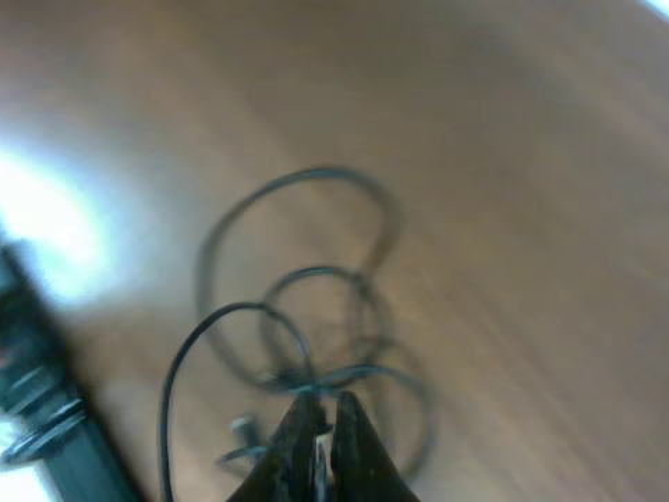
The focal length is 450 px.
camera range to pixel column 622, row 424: 39.7cm.
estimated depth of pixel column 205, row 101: 53.3cm.
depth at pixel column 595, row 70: 49.5cm.
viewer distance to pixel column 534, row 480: 39.2cm.
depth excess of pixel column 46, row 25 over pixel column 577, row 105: 10.5cm.
